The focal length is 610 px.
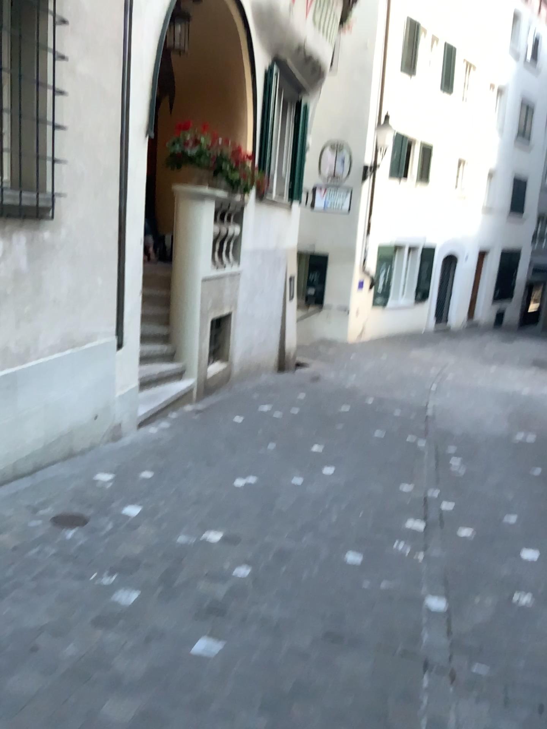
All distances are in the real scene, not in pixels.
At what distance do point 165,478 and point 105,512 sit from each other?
712 millimetres

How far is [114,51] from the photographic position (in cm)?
398

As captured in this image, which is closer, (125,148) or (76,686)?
(76,686)

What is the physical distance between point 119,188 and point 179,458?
1.99 metres

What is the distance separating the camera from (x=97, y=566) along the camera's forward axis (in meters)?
2.62

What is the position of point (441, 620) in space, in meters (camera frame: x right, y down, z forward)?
(0.71, 1.11, 2.56)

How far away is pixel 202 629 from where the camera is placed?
226cm

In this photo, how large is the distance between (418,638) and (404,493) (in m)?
1.91

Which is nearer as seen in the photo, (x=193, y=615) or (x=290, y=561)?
(x=193, y=615)

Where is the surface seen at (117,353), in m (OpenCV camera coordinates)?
(-1.18, -0.03, 4.62)

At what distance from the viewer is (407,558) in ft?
10.4

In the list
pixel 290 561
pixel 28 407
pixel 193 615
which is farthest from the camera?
pixel 28 407

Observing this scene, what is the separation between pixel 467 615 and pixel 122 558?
5.02 ft

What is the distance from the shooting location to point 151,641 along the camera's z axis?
2.15 metres

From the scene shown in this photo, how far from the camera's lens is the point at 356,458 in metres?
4.97

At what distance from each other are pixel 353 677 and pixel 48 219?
2880 mm

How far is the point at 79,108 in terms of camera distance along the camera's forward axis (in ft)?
12.3

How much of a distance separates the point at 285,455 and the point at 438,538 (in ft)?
5.23

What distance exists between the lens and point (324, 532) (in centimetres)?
338

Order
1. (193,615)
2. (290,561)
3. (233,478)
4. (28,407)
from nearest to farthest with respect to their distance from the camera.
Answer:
1. (193,615)
2. (290,561)
3. (28,407)
4. (233,478)

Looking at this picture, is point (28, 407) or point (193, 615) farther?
point (28, 407)

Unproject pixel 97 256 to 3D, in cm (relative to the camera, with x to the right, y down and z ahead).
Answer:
(-120, -69, 417)

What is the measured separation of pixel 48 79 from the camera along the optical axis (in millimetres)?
3469
